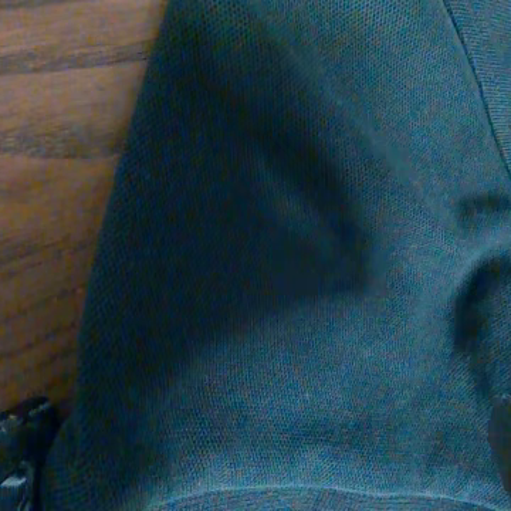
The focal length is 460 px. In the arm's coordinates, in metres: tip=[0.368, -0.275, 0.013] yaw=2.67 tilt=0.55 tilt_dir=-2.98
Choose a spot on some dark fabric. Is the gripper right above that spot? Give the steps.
Dark fabric: at (416, 226)
Spot straight below the gripper: (239, 387)
Error right in the image: about 0.054 m
Error up in the image: about 0.038 m
Image right, in the arm's axes = (cos(yaw), sin(yaw)) = (cos(2.67), sin(2.67)) = (-0.891, 0.454)
Image up, in the arm's axes = (-sin(yaw), cos(yaw)) = (-0.454, -0.891)
Move = error right * image right + error up * image up = 0.054 * (-0.891, 0.454) + 0.038 * (-0.454, -0.891) = (-0.065, -0.009) m
Goal = tip + move = (0.368, -0.275) + (-0.065, -0.009) = (0.303, -0.284) m
Length of the move = sqrt((-0.065)^2 + (-0.009)^2) = 0.066 m
Lined up (within 0.02 m)? 0.066 >= 0.02, so no
